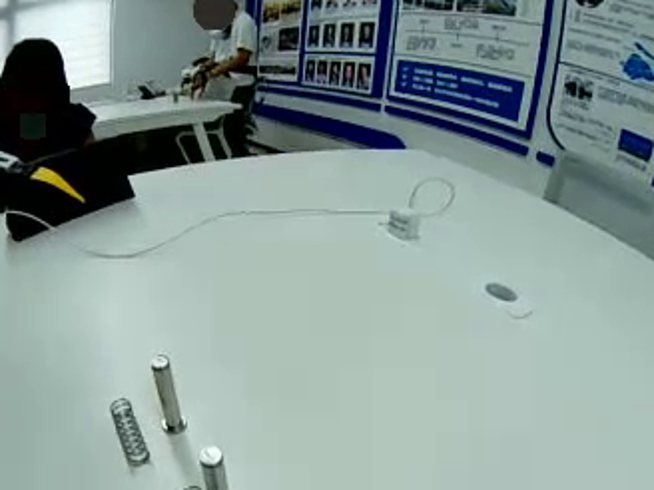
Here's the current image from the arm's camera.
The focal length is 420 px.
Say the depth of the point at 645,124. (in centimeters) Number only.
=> 151.6
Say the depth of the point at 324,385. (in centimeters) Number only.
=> 30.1
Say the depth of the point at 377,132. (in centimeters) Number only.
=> 311.4
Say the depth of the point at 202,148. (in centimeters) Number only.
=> 223.1
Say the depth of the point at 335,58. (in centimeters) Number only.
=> 330.2
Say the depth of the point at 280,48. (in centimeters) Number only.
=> 395.5
